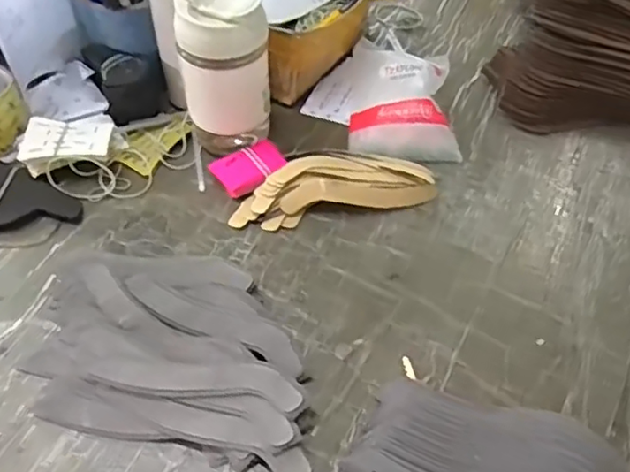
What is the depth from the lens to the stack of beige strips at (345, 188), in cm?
59.7
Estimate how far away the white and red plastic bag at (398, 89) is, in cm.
67.4
